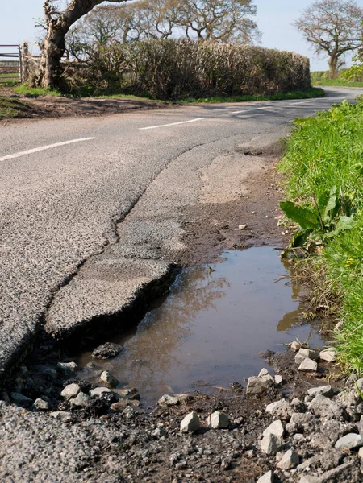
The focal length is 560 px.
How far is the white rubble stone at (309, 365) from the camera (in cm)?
282.8
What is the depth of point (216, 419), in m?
2.293
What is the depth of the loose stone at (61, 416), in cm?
228.7
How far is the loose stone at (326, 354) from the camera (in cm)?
293.4
